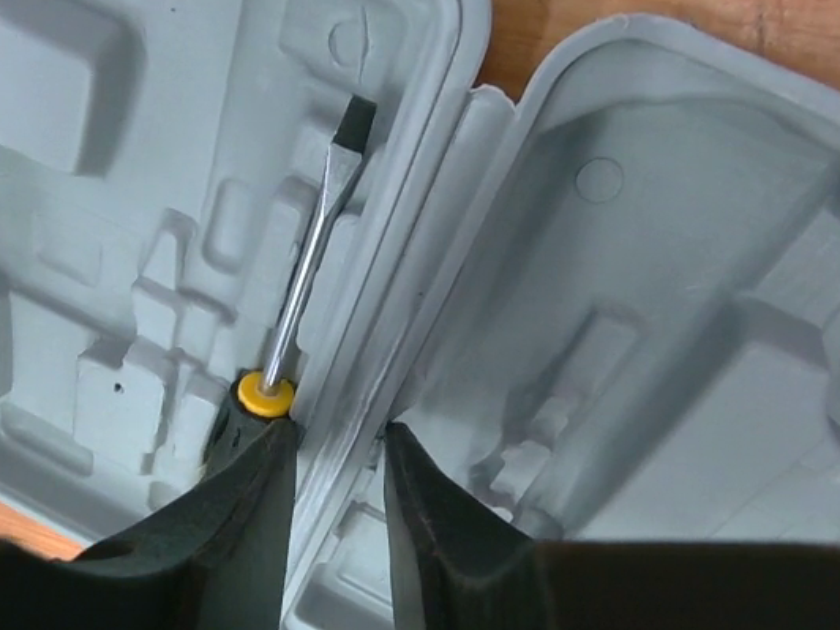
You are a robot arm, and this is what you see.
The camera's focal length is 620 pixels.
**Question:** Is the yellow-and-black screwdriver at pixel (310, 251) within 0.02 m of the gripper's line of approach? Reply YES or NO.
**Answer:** NO

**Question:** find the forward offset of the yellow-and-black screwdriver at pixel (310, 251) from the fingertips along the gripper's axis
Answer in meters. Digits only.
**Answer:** 0.023

